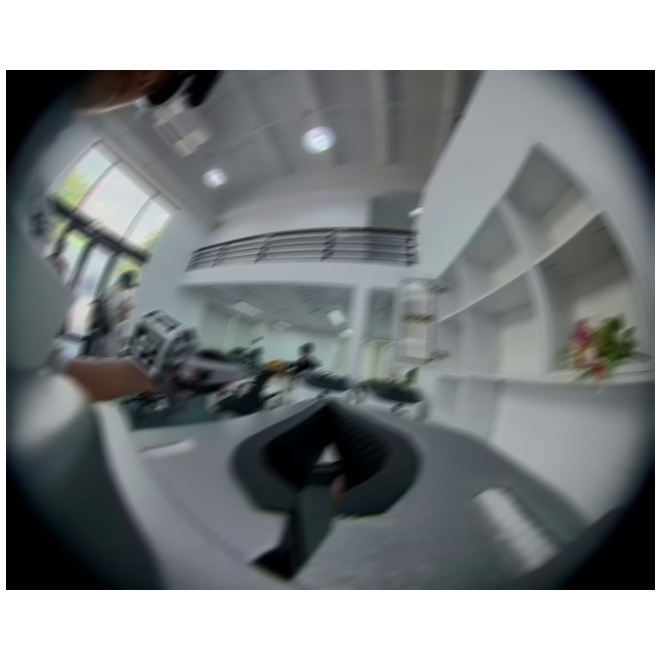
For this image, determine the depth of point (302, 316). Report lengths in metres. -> 4.96 meters
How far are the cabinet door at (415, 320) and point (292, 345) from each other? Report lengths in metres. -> 5.81 meters
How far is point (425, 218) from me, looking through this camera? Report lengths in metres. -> 1.66 meters
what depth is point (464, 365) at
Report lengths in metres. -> 0.55 meters
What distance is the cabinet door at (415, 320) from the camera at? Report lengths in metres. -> 0.91 meters
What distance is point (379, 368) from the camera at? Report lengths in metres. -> 5.70 meters
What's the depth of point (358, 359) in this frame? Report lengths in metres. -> 2.00 meters
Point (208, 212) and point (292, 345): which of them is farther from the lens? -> point (292, 345)
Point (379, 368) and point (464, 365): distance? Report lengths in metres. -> 5.51 meters
